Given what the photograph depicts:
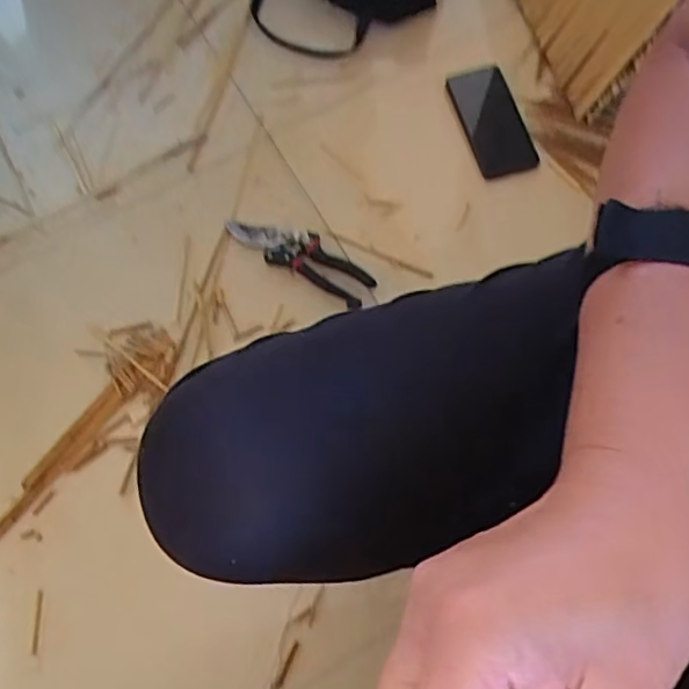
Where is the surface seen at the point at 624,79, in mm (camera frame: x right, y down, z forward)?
(359, -340, 834)

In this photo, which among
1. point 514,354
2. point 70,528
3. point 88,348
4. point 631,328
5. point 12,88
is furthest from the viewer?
point 12,88

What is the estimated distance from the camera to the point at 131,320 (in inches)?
33.12

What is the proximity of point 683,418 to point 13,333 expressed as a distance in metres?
0.789

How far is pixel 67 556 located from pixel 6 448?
151mm

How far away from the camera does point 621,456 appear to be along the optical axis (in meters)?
0.210

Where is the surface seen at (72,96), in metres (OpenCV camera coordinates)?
(-0.389, -0.354, 0.929)

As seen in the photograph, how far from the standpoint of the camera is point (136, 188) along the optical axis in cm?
83.8

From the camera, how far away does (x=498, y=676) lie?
0.176m

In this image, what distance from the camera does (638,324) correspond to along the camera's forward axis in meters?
0.233

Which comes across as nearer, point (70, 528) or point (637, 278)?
point (637, 278)

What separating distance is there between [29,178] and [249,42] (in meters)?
0.347

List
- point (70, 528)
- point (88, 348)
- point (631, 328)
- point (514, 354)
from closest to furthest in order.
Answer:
point (631, 328) → point (514, 354) → point (70, 528) → point (88, 348)

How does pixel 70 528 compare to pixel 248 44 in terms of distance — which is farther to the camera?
pixel 248 44

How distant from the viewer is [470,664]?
0.176 m

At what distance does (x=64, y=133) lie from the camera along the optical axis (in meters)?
0.859

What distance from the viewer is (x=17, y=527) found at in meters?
0.713

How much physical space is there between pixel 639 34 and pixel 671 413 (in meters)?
0.753

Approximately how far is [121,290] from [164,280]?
5.7 cm

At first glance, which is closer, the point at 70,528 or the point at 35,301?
the point at 70,528

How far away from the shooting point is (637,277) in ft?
0.790

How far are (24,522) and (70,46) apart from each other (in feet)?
2.018

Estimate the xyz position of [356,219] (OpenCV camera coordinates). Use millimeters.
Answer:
(16, -160, 836)
